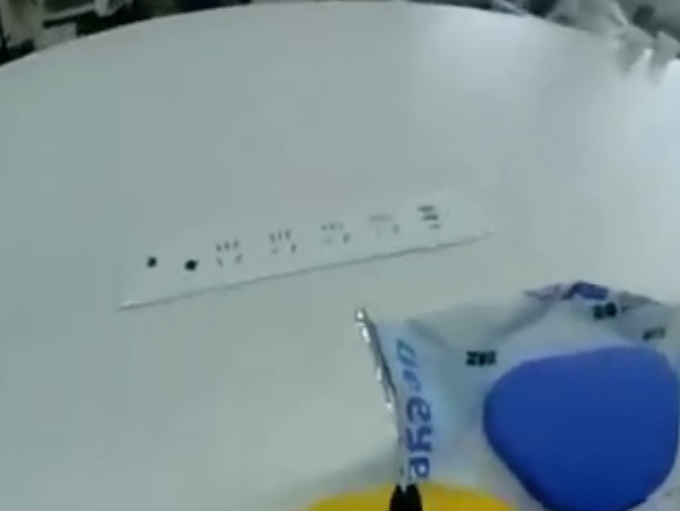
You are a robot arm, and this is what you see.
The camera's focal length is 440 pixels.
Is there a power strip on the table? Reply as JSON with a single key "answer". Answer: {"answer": "yes"}
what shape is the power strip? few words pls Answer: long, thin rectangle
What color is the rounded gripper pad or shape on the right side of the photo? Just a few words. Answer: blue
Looking at this photo, is the surface at (341, 398) farther from the camera than the long white power strip near (303, 246)? Answer: no
distance from camera to the white table near (83, 409)? Answer: 24.1 cm
Find the distance between the surface at (285, 283) and the camera. Answer: 31.5 cm
